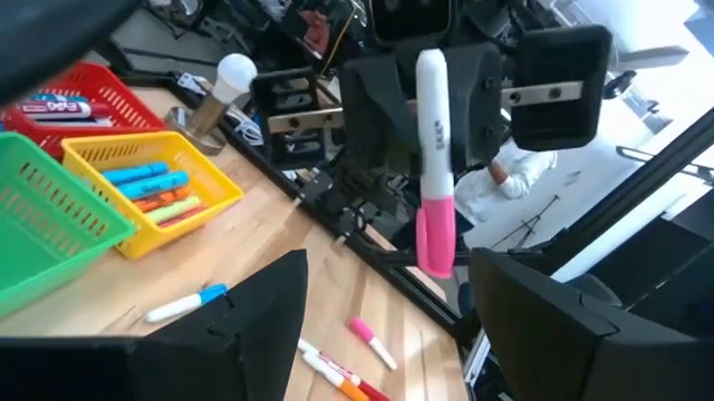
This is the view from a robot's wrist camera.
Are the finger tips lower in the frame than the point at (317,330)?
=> no
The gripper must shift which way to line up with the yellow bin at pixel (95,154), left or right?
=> left
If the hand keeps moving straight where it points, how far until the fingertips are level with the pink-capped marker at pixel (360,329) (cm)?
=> 30
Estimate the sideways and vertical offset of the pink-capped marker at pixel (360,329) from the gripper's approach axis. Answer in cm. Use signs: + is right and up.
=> -1, -27
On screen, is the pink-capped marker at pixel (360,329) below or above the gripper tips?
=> below
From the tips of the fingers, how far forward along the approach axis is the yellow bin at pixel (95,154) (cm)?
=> 23
